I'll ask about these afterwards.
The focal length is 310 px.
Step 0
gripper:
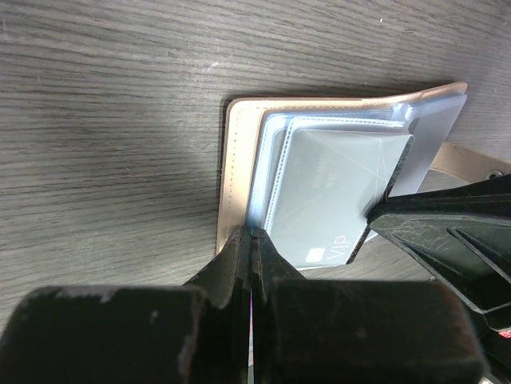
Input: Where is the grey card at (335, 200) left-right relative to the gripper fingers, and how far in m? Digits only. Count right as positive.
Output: +0.042
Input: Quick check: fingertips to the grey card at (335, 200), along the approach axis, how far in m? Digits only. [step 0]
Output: 0.013
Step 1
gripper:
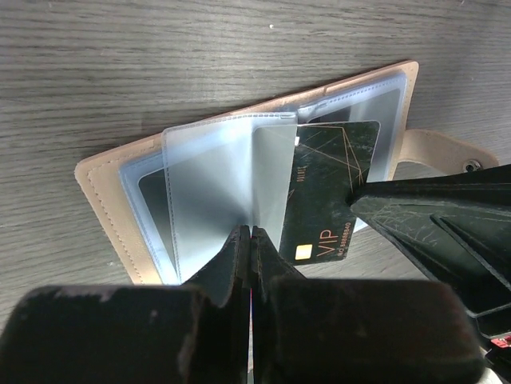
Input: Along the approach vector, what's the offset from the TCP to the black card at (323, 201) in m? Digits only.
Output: 0.012
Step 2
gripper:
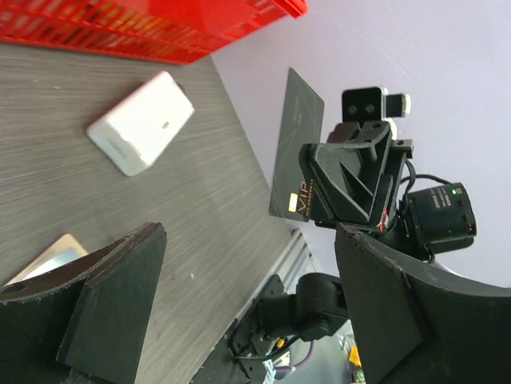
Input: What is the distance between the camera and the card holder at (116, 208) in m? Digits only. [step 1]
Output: 0.114
